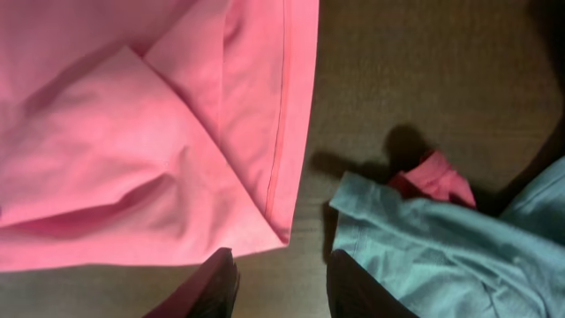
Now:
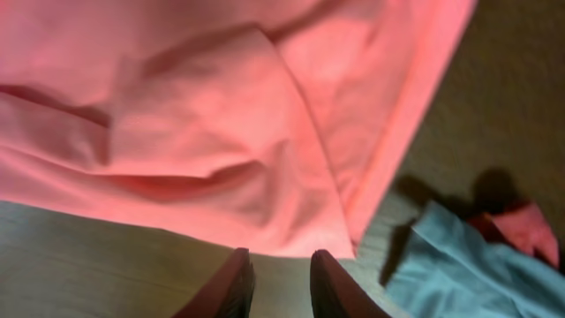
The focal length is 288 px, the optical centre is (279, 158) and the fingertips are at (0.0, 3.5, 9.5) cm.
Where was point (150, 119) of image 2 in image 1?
[35, 160]
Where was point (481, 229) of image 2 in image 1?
[399, 187]
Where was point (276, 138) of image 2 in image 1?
[178, 147]
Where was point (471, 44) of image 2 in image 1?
[341, 11]
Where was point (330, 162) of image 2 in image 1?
[233, 158]
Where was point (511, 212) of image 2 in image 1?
[420, 164]
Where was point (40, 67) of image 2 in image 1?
out of view
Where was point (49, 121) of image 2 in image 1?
out of view
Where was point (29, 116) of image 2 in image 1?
out of view
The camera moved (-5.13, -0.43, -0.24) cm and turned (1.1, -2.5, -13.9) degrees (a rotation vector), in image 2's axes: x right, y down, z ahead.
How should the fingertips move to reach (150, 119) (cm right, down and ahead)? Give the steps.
In image 1: (35, 160)
Lens distortion: small
With the camera's turn undone = (35, 160) rotated by (-1.1, 2.5, 13.9) degrees = (62, 110)
Disparity in x = 62 − 150 = -88 px
Pixels from centre = 62 − 279 = -217 px
Depth = (focal length × move right − pixels from centre × move ahead) ÷ disparity = (288 × (-5.13) − (-217) × (-0.24)) ÷ (-88) = (-1477.44 − 52.08) ÷ (-88) = -1529.52 ÷ (-88) = 17.4 cm
Right of the camera = (x − centre x) × depth ÷ focal length = (150 − 279) × 17.4 ÷ 288 = -7.8 cm
Down from the camera = (y − centre y) × depth ÷ focal length = (119 − 158) × 17.4 ÷ 288 = -2.4 cm
From the fingertips = (right, down, depth) − fingertips = (-7.8, -2.4, 17.4) − (0.0, 3.5, 9.5) = (-7.8, -5.9, 7.9) cm
Between the fingers? no
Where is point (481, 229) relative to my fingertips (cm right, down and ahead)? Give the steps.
In image 1: (399, 187)
Lens distortion: small
With the camera's turn undone = (399, 187) rotated by (-1.1, 2.5, 13.9) degrees = (403, 223)
Disparity in x = 403 − 481 = -78 px
Pixels from centre = 403 − 279 = 124 px
Depth = (focal length × move right − pixels from centre × move ahead) ÷ disparity = (288 × (-5.13) − 124 × (-0.24)) ÷ (-78) = (-1477.44 − (-29.76)) ÷ (-78) = -1447.68 ÷ (-78) = 18.6 cm
Right of the camera ≈ 13.2 cm
Down from the camera ≈ 4.7 cm
From the fingertips = (right, down, depth) − fingertips = (13.2, 4.7, 18.6) − (0.0, 3.5, 9.5) = (13.2, 1.2, 9.1) cm
Between the fingers? no
